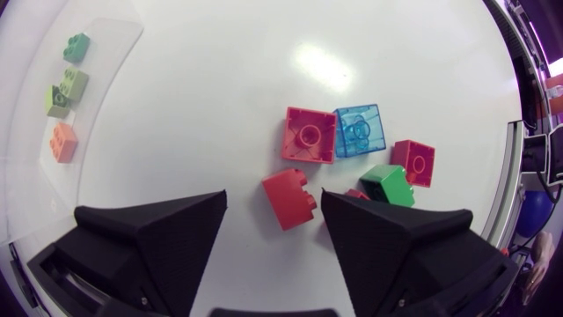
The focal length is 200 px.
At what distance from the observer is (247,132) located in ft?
0.46

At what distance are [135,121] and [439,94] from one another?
0.29 meters

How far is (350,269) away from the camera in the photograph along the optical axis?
6.9cm

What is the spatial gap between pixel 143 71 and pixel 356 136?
7.15 inches

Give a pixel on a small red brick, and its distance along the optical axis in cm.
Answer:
[288,198], 10.7 cm

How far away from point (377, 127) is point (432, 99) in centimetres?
9.4

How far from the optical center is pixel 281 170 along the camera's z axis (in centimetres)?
13.9

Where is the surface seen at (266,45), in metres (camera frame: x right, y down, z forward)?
(-0.006, -0.079, 0.146)

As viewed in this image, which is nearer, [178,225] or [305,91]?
[178,225]

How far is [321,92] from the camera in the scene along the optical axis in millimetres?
144

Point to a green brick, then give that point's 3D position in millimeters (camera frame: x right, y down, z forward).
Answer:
(386, 184), at (71, 26, 109)

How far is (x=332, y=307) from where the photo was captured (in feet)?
0.42

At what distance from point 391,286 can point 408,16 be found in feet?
0.82

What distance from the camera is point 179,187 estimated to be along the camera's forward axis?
0.447 feet

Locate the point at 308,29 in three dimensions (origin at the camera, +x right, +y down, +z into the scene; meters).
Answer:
(0.030, -0.097, 0.148)

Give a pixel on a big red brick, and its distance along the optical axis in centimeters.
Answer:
(309, 135), 12.5 centimeters

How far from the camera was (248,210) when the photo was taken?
0.446 ft

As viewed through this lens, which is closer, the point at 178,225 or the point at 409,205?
the point at 178,225

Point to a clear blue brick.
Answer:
[360, 130]

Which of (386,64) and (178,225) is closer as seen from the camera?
(178,225)

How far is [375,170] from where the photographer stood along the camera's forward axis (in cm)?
13.2
